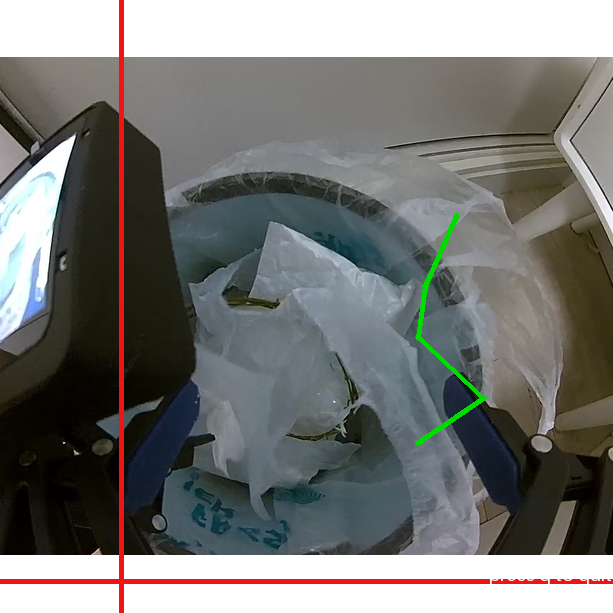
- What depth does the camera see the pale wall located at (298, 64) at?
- Its depth is about 25.2 centimeters.
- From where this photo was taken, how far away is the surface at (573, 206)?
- 26.6 centimeters, roughly.
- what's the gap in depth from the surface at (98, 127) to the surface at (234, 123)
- Looks like 24.8 centimeters.
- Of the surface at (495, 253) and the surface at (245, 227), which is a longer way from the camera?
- The surface at (245, 227) is more distant.
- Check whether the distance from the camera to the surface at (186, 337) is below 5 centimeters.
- No
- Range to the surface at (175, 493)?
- I'd estimate 17.6 centimeters.
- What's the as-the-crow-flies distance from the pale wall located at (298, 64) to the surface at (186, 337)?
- 31.9 centimeters
